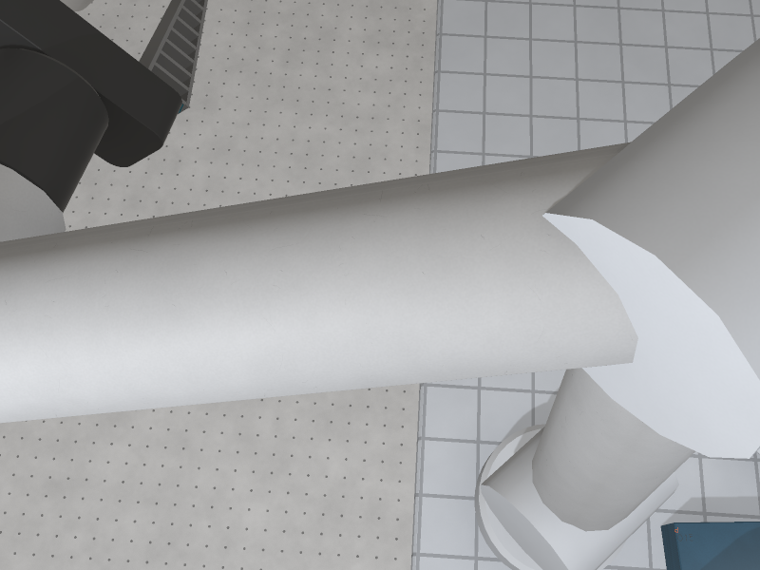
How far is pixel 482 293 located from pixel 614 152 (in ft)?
0.18

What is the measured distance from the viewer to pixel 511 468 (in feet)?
1.62

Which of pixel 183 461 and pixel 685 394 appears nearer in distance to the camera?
pixel 685 394

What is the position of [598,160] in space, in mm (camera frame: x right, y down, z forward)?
(60, -34, 219)

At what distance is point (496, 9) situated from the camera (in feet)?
2.52

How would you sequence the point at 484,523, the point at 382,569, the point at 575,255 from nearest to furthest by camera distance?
the point at 575,255 → the point at 484,523 → the point at 382,569

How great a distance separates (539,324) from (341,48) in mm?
1375

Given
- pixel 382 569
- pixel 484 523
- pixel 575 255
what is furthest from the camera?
pixel 382 569

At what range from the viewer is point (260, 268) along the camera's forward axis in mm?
230

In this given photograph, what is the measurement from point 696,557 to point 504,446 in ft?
0.50

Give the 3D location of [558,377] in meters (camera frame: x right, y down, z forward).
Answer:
(0.142, 0.074, 0.636)

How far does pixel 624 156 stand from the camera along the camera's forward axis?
0.21 m

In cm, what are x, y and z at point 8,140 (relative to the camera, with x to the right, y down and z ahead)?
(-14.6, -5.7, 31.2)

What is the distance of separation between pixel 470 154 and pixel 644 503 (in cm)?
34.7

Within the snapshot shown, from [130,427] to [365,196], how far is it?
3.631 ft

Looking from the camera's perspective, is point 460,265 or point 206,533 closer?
point 460,265

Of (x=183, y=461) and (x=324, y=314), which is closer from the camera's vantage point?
(x=324, y=314)

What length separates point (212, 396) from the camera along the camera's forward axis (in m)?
0.25

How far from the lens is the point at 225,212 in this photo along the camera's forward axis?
25.1 centimetres

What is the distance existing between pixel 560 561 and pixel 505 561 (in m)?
0.11

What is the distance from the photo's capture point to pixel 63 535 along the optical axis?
1.18 meters

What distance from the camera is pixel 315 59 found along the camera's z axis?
4.910 feet

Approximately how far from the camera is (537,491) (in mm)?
473
